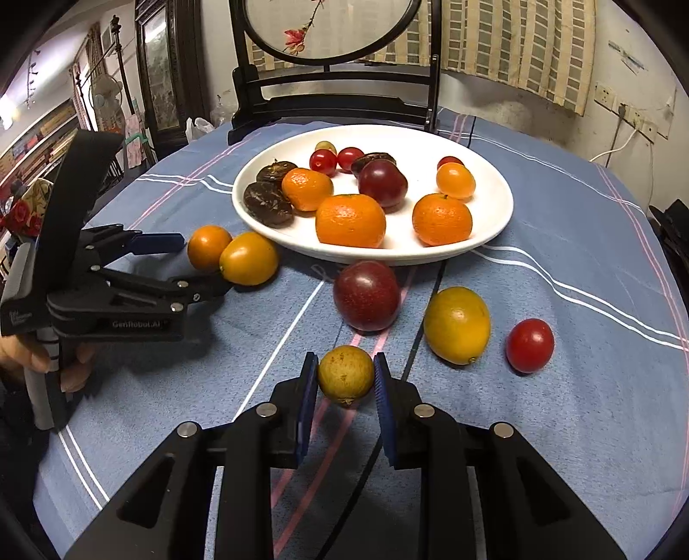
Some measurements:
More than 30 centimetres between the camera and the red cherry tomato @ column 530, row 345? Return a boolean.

False

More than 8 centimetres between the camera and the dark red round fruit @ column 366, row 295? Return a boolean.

True

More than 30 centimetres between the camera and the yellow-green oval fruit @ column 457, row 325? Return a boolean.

False

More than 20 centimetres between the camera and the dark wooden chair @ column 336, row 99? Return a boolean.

True

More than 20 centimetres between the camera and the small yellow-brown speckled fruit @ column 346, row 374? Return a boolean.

False

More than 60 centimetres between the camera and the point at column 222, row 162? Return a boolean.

False

